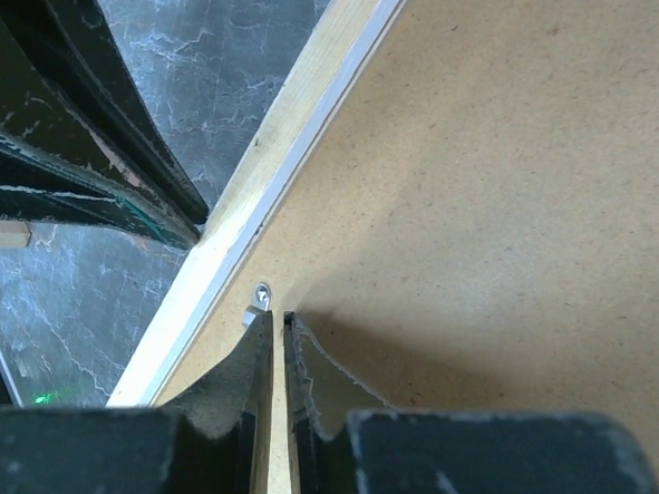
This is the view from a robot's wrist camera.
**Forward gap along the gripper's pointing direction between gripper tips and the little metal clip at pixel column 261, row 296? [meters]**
Still 0.015 meters.

